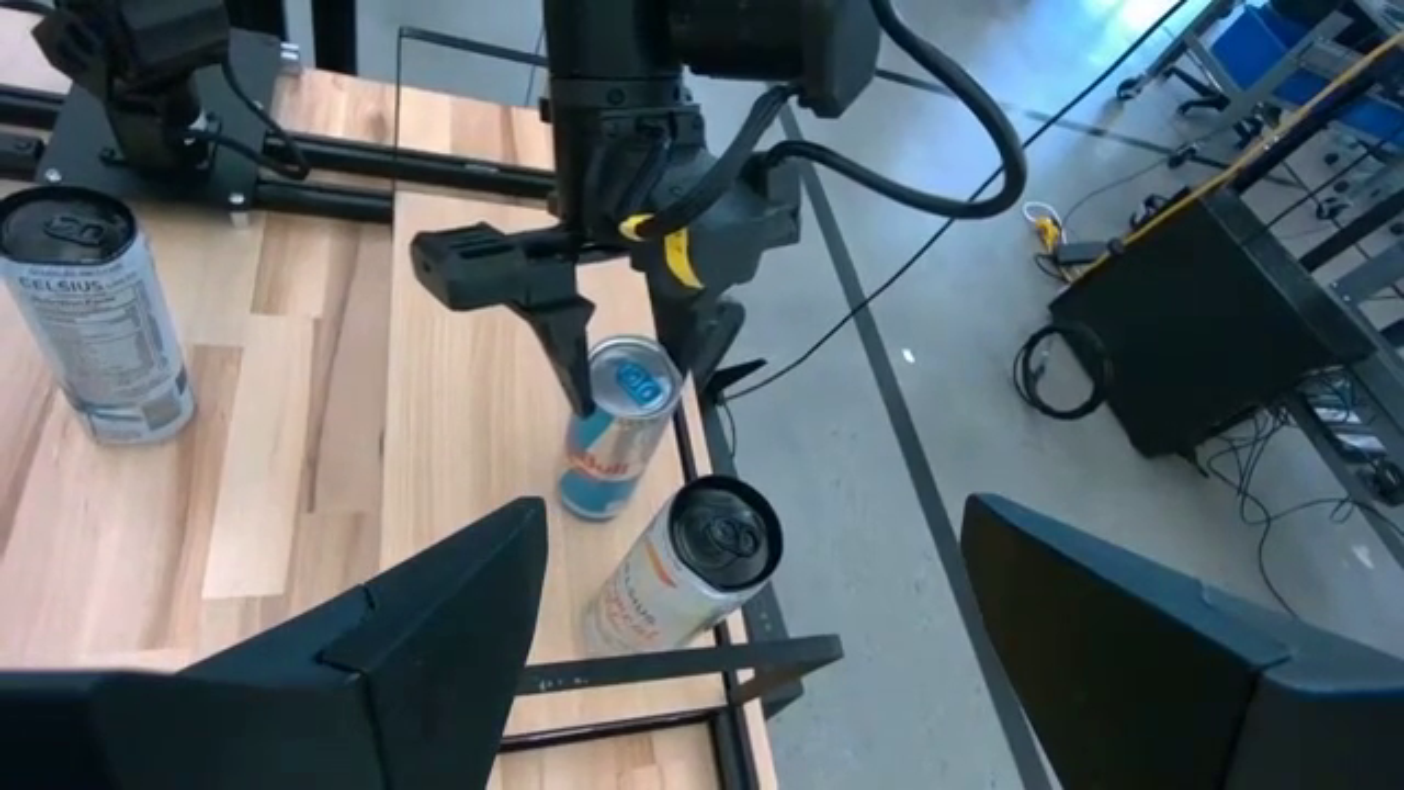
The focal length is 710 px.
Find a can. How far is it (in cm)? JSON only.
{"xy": [698, 562], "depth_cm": 30.3}
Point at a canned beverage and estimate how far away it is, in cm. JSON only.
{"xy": [75, 253], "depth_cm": 32.2}
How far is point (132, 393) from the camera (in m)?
0.39
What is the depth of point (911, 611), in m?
1.58
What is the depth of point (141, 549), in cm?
40.3
